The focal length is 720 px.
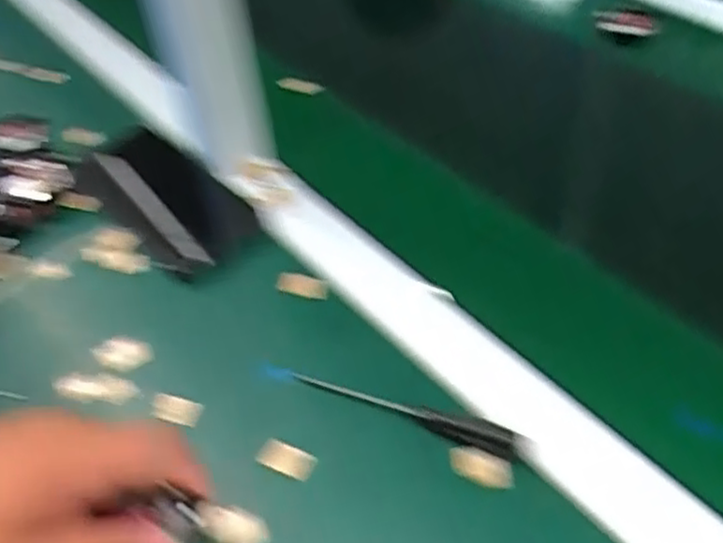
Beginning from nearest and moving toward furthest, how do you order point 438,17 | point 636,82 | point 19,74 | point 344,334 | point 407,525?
point 407,525 → point 344,334 → point 19,74 → point 636,82 → point 438,17

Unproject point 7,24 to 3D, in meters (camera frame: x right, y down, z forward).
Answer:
(-0.370, -0.258, 0.753)

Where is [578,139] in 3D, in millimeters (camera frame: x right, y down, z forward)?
(301, -184, 1002)

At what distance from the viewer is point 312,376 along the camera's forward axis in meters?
0.417

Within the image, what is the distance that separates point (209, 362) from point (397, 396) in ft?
0.392

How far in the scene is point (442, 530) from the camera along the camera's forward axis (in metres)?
0.370

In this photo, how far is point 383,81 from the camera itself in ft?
4.035

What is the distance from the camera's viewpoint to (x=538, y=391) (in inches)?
15.36

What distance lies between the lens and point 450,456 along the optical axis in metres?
0.373

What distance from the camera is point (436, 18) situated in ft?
3.639

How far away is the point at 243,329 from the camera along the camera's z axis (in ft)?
1.482

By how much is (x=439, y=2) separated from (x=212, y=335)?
0.788 meters

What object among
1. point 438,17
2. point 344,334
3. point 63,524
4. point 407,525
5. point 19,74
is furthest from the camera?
point 438,17

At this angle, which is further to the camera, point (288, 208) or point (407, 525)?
point (288, 208)

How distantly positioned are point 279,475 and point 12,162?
339 mm

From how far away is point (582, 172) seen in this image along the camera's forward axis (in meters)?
1.040

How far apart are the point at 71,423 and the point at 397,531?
172 mm

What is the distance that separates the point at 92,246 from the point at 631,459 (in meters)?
0.372

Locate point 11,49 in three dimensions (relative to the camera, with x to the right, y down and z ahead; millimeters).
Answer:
(-355, -226, 732)

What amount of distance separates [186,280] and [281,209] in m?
0.085

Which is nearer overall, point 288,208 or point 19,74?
point 288,208

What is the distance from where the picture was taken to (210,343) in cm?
44.8

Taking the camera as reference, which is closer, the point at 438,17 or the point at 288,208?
the point at 288,208
